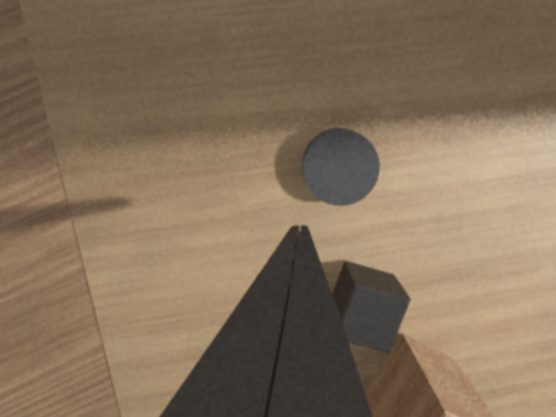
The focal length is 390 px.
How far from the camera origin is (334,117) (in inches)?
7.74

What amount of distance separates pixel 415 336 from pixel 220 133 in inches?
6.37

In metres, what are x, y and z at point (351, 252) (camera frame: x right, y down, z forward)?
(0.042, 0.023, 0.217)

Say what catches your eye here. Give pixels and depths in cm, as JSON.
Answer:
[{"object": "cap", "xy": [340, 166], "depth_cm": 19.1}, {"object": "cube", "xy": [369, 306], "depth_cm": 19.2}]

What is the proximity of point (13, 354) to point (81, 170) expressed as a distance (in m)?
0.11

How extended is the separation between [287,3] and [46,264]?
0.585 feet

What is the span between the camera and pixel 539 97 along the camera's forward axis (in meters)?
0.19

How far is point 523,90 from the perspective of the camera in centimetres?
19.2

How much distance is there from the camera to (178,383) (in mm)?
238

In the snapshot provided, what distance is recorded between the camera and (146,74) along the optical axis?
0.628ft

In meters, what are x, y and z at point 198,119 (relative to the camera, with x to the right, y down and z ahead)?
(-0.038, -0.045, 0.197)

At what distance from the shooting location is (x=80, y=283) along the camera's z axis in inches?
8.73

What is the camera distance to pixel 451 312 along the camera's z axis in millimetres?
228

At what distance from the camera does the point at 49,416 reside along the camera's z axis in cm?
24.3
